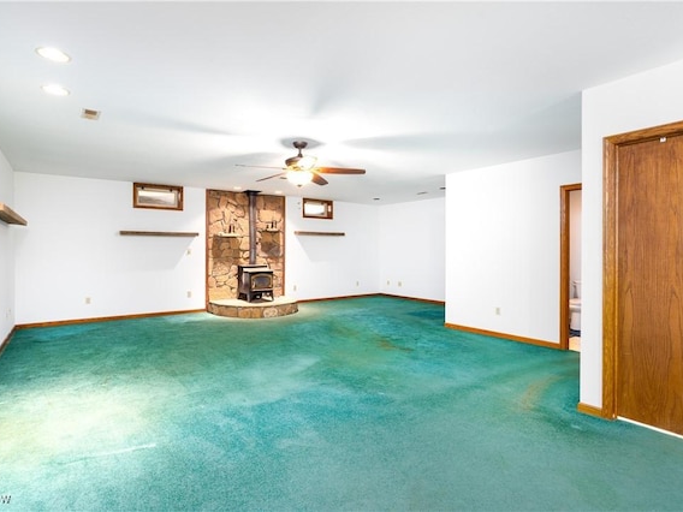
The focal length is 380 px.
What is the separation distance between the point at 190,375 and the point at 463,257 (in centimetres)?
419

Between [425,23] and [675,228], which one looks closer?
[425,23]

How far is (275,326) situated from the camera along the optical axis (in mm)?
6131

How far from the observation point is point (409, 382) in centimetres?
356

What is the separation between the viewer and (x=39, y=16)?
1948 millimetres

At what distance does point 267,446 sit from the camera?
240 centimetres

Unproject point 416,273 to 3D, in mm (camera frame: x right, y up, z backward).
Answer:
(1790, -418, -9288)

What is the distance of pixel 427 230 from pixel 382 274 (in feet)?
6.21

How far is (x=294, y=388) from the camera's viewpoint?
3.41 metres

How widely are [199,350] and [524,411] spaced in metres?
3.55

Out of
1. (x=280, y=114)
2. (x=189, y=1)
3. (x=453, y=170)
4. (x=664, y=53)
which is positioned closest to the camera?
(x=189, y=1)

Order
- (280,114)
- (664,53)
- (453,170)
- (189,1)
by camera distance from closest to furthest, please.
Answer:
(189,1)
(664,53)
(280,114)
(453,170)

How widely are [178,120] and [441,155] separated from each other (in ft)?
10.3

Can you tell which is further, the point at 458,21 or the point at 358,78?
the point at 358,78

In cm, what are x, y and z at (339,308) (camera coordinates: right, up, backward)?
(-5, -109, -805)

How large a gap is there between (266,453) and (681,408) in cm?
272

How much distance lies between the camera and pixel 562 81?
9.28ft

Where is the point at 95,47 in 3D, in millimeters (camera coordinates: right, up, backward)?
(-1475, 1251, -2256)

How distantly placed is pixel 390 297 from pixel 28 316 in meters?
7.29

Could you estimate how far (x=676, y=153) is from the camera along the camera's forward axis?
8.65ft

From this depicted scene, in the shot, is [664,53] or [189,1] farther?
[664,53]

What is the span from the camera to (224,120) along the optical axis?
3.55m

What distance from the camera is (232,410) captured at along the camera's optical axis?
294 cm
